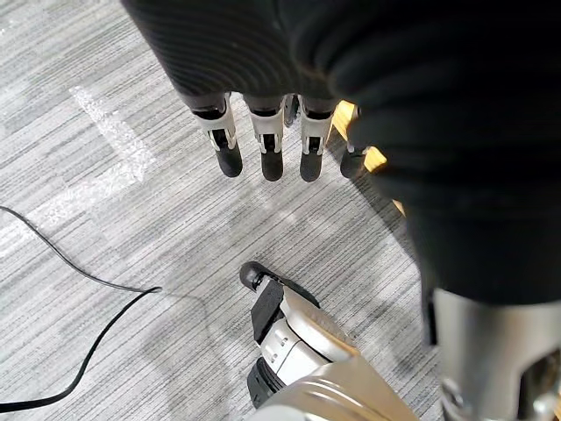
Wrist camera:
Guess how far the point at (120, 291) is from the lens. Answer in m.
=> about 0.556 m
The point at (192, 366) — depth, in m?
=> about 0.541 m
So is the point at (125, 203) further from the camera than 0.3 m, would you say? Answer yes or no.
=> yes
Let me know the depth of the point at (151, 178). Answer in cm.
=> about 59.7 cm
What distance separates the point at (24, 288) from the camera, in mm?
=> about 549 mm
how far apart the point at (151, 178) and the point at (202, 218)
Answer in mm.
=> about 148 mm
